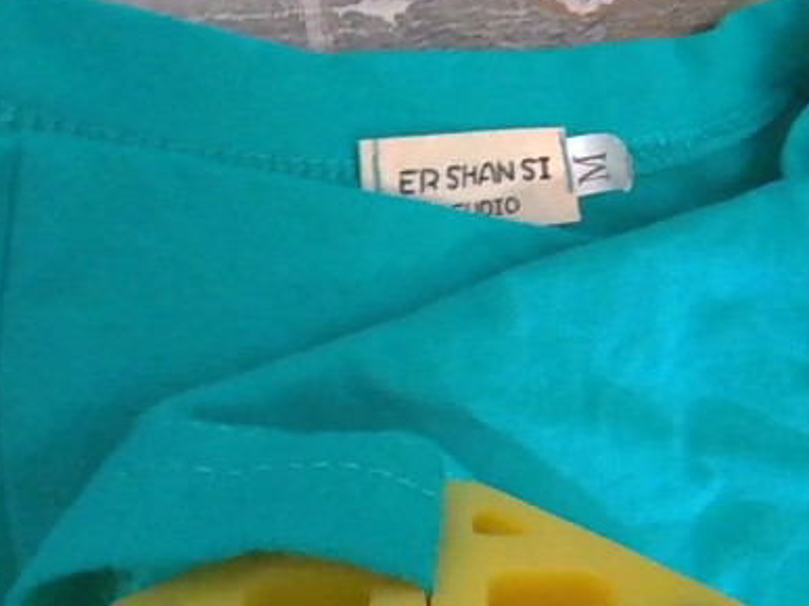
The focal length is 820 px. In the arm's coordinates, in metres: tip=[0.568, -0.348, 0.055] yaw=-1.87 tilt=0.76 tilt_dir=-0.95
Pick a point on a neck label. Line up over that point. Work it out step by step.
Neck label: at (469, 178)
Going straight down, the gripper lands at: (359, 502)
Gap right in the image ≈ 0.019 m
Gap up in the image ≈ 0.046 m
Image right, in the arm's axes = (cos(yaw), sin(yaw)) = (cos(-1.87), sin(-1.87)) = (-0.295, -0.956)
Image up, in the arm's axes = (-sin(yaw), cos(yaw)) = (0.956, -0.295)
Move = gap right × image right + gap up × image up = 0.019 × (-0.295, -0.956) + 0.046 × (0.956, -0.295) = (0.038, -0.032) m
New position = tip + move = (0.568, -0.348) + (0.038, -0.032) = (0.606, -0.380) m
Length of the move = √(0.038² + (-0.032)²) = 0.050 m
Lined up before moving (within 0.02 m)? 0.050 ≥ 0.02, so no
